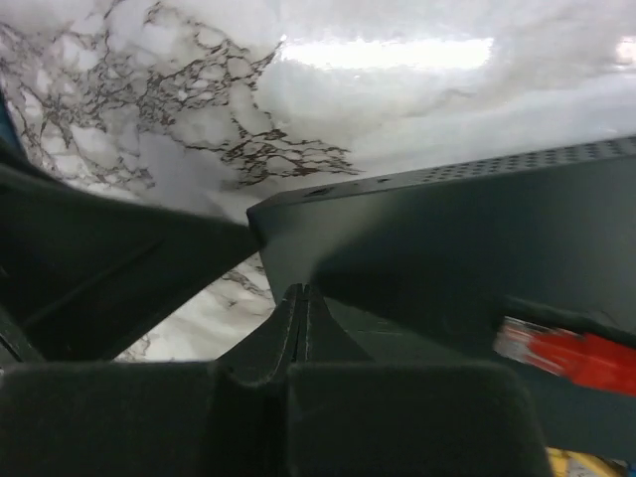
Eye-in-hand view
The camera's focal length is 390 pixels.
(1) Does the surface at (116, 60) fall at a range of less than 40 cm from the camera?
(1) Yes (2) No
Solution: (1) Yes
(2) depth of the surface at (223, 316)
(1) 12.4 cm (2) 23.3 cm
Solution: (2) 23.3 cm
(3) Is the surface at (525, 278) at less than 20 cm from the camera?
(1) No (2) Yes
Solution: (2) Yes
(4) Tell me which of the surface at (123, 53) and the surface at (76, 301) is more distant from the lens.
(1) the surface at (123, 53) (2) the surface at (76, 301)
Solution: (1) the surface at (123, 53)
